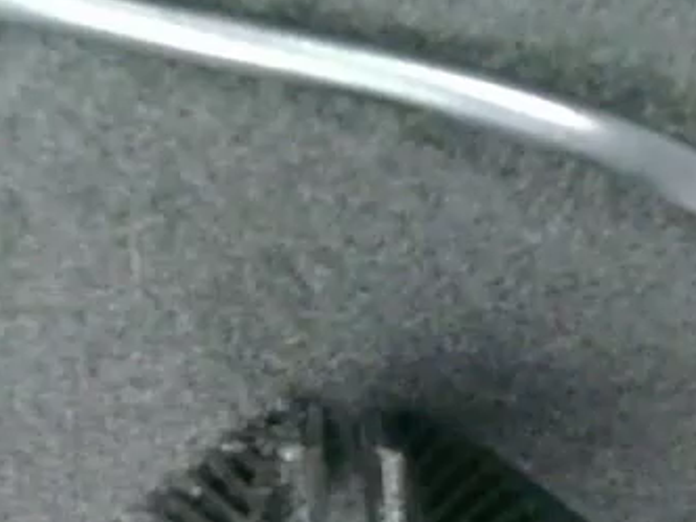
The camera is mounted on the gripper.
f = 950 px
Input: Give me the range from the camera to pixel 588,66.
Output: 11 centimeters.
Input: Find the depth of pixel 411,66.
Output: 11 centimeters.
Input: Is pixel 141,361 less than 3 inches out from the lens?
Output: No.
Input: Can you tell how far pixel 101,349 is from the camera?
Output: 14 centimeters.
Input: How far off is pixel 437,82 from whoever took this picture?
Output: 11 centimeters.
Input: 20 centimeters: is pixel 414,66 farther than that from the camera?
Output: No.
